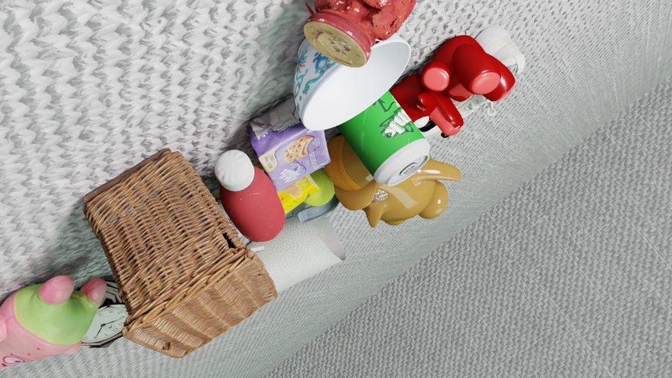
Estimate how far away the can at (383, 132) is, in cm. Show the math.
Opposite edges: (365, 109), (412, 175)
True span parallel to the image plane ≈ 11.1 cm
Span in pixels = √((412 − 365)² + (175 − 109)²) = 81 px
Focal length ≈ 670 px
Distance = focal length × true span ÷ span in pixels = 670 × 11.1 ÷ 81 = 91.8 cm
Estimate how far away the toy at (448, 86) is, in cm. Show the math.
Opposite edges: (409, 116), (510, 40)
True span parallel to the image plane ≈ 19.1 cm
Span in pixels = √((510 − 409)² + (116 − 40)²) = 126 px
Distance = focal length × true span ÷ span in pixels = 670 × 19.1 ÷ 126 = 101.6 cm
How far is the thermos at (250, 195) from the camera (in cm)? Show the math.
Opposite edges: (226, 151), (270, 240)
True span parallel to the image plane ≈ 12.9 cm
Span in pixels = √((270 − 226)² + (240 − 151)²) = 99 px
Distance = focal length × true span ÷ span in pixels = 670 × 12.9 ÷ 99 = 87.3 cm
